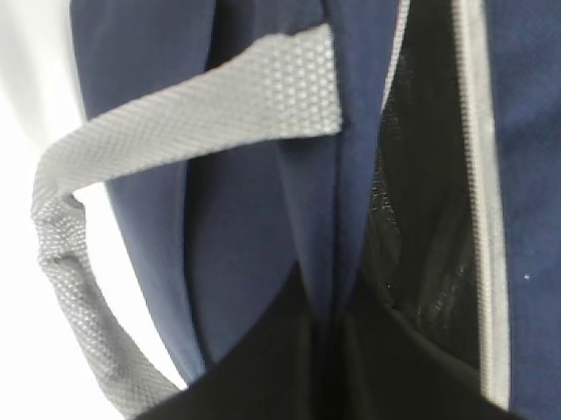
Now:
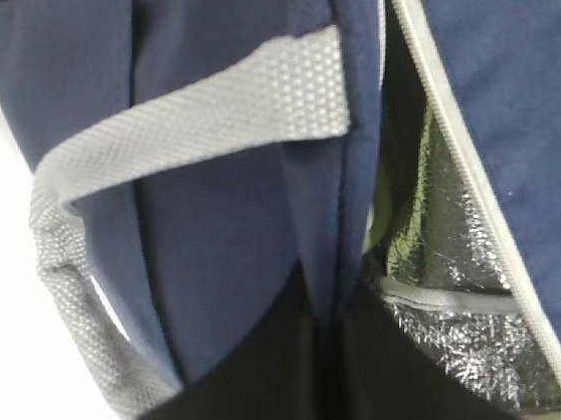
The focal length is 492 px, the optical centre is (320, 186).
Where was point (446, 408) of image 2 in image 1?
on the gripper
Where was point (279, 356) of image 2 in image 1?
on the gripper
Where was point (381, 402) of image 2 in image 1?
on the gripper
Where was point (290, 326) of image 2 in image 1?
on the gripper
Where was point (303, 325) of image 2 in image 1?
on the gripper
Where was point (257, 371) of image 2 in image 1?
on the gripper
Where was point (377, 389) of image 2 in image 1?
on the gripper
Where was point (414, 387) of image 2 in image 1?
on the gripper
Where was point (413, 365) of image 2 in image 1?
on the gripper
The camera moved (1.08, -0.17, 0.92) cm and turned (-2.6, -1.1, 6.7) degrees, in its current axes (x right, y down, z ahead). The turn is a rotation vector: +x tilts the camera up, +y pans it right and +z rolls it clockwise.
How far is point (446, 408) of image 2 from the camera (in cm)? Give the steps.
Match in image 1: it moves with the camera, so can't triangulate
Depth by eye ≈ 6.5 cm
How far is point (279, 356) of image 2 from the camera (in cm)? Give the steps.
Match in image 1: it moves with the camera, so can't triangulate
Depth by eye ≈ 8.1 cm
